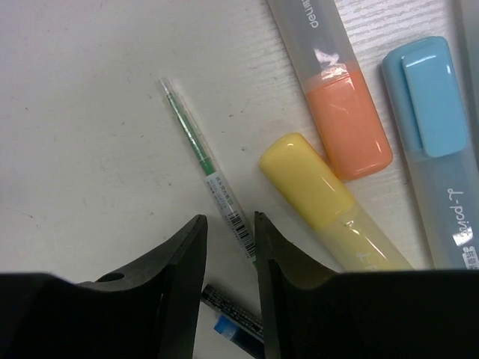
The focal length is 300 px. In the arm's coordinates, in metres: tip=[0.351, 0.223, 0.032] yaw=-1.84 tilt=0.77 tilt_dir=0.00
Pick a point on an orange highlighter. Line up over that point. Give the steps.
Orange highlighter: at (337, 98)
Where the gripper would land: (232, 217)
Offset right in the picture ≈ 0.049 m
Offset up in the picture ≈ 0.056 m
Picture right, in the arm's axes = (cos(yaw), sin(yaw)) = (cos(-1.84), sin(-1.84)) = (-0.266, -0.964)
Picture up, in the arm's axes = (-sin(yaw), cos(yaw)) = (0.964, -0.266)
Move = offset right × picture right + offset up × picture up = 0.049 × (-0.266, -0.964) + 0.056 × (0.964, -0.266) = (0.041, -0.062) m
New position = tip + move = (0.351, 0.223) + (0.041, -0.062) = (0.392, 0.161) m
Length of the move = √(0.041² + (-0.062)²) = 0.074 m
Already lined up (within 0.02 m)? 0.074 ≥ 0.02, so no
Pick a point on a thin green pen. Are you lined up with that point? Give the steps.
Thin green pen: at (196, 149)
Where the gripper would land: (232, 217)
Offset right in the picture ≈ -0.018 m
Offset up in the picture ≈ 0.035 m
Picture right, in the arm's axes = (cos(yaw), sin(yaw)) = (cos(-1.84), sin(-1.84)) = (-0.266, -0.964)
Picture up, in the arm's axes = (-sin(yaw), cos(yaw)) = (0.964, -0.266)
Move = offset right × picture right + offset up × picture up = -0.018 × (-0.266, -0.964) + 0.035 × (0.964, -0.266) = (0.039, 0.008) m
New position = tip + move = (0.351, 0.223) + (0.039, 0.008) = (0.390, 0.231) m
Length of the move = √(0.039² + 0.008²) = 0.040 m
Lined up (within 0.02 m)? 0.040 ≥ 0.02, so no
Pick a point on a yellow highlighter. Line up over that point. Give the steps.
Yellow highlighter: at (318, 194)
Where the gripper would land: (232, 217)
Offset right in the picture ≈ 0.043 m
Offset up in the picture ≈ 0.017 m
Picture right, in the arm's axes = (cos(yaw), sin(yaw)) = (cos(-1.84), sin(-1.84)) = (-0.266, -0.964)
Picture up, in the arm's axes = (-sin(yaw), cos(yaw)) = (0.964, -0.266)
Move = offset right × picture right + offset up × picture up = 0.043 × (-0.266, -0.964) + 0.017 × (0.964, -0.266) = (0.005, -0.046) m
New position = tip + move = (0.351, 0.223) + (0.005, -0.046) = (0.356, 0.177) m
Length of the move = √(0.005² + (-0.046)²) = 0.046 m
Already lined up (within 0.02 m)? 0.046 ≥ 0.02, so no
